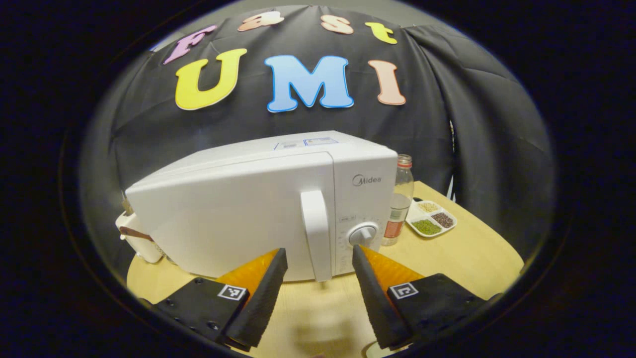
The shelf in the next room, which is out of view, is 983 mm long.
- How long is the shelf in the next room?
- The shelf in the next room is 983 mm long.
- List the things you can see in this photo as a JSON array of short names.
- ["microwave oven", "bottle", "divided dish", "table", "black curtain", "colourful letters", "gripper fingers", "white container"]
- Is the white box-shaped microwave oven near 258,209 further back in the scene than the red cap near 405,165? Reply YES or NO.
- NO
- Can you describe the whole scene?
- A white Midea microwave stands on a light wooden table, with a bottle and a divided dish to its right. Behind it hangs a black curtain with large colourful letters spelling "Fast UMI". Two gripper fingers reach in from the bottom of the round fisheye view.
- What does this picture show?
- A gripper with two black and orange fingers is in front of a white microwave on a wooden table, with colourful letters on a black curtain behind it.
